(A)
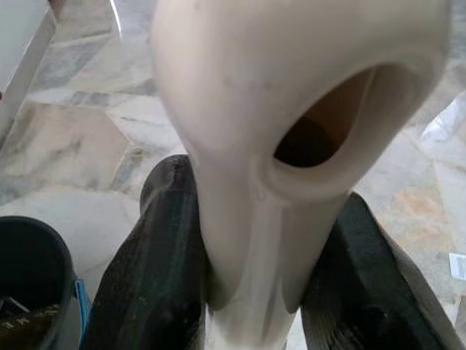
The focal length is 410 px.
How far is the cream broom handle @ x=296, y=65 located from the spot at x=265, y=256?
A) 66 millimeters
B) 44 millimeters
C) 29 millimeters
C
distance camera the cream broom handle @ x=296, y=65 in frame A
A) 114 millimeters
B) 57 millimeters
B
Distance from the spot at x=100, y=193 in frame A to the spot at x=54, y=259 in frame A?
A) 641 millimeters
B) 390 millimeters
B
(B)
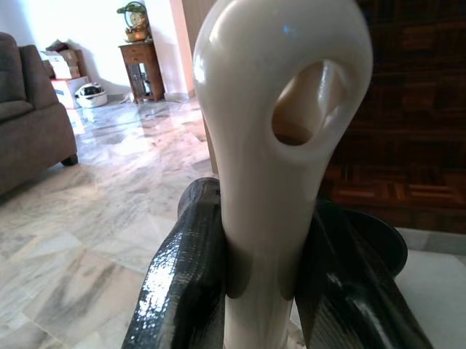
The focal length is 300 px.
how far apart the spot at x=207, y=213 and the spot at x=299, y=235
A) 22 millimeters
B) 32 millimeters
A
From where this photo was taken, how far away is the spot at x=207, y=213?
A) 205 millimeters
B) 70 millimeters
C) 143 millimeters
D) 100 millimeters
B
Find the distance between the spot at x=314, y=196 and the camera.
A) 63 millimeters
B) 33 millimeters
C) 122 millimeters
A
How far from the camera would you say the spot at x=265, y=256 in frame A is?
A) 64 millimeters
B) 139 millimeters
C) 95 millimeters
A
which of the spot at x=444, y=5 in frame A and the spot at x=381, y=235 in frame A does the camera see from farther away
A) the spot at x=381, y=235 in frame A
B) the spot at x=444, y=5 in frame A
A
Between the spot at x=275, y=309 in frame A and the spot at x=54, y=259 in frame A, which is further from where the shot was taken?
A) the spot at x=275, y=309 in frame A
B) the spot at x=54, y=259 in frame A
B
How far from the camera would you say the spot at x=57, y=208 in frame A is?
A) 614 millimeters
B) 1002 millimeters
B
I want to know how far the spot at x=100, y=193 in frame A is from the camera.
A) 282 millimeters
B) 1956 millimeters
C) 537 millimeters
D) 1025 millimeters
D
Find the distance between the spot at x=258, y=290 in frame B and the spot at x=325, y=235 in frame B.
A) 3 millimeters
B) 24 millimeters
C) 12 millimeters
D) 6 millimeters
B
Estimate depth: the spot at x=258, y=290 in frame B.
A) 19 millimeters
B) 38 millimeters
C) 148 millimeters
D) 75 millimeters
D
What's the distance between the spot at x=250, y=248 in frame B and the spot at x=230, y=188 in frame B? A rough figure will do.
16 millimeters.
